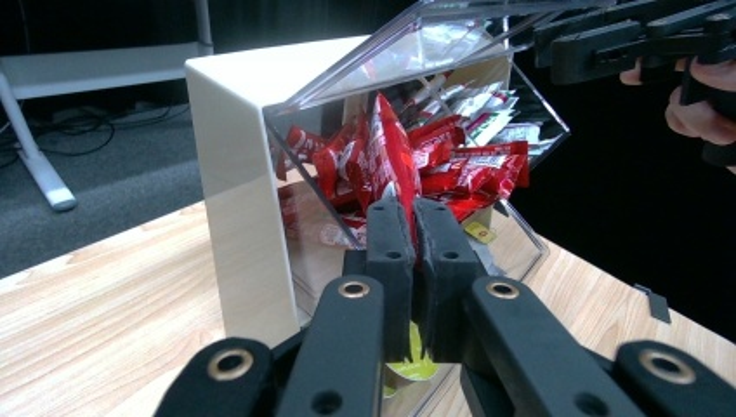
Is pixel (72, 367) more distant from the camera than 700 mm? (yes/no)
No

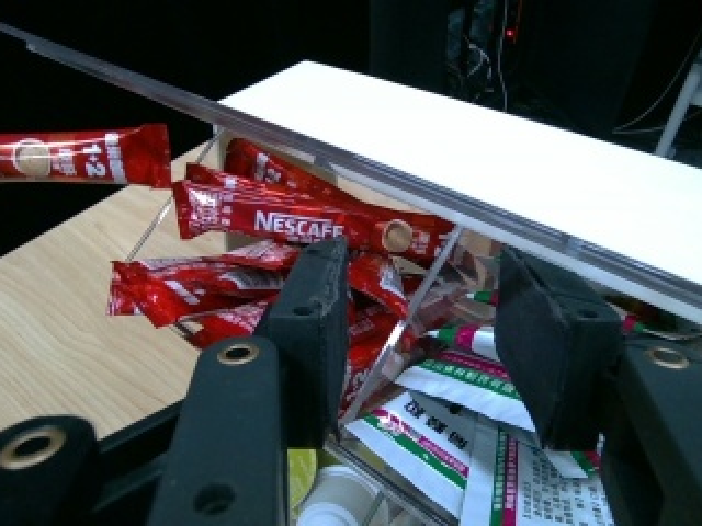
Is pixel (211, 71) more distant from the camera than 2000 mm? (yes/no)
No

